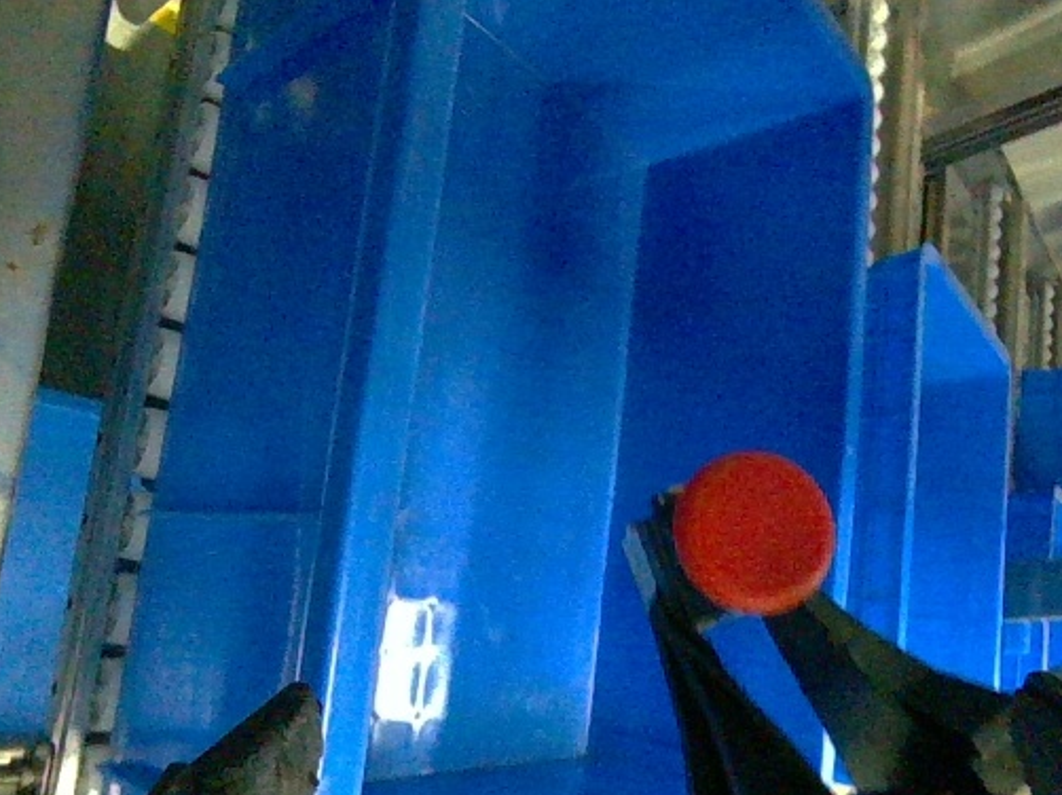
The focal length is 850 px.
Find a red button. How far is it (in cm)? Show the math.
Position in the image: (756, 535)
Opposite edges: (673, 533), (834, 533)
Size in pixels = 834 - 673 = 161 px
Physical size ≈ 3.7 cm
Depth = focal length × physical size / size in pixels = 850 × 3.7 / 161 = 19.5 cm
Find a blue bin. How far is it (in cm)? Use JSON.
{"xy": [536, 250], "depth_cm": 53.1}
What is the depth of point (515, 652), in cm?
51.5
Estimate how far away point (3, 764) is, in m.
0.35
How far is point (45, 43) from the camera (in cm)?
29.7
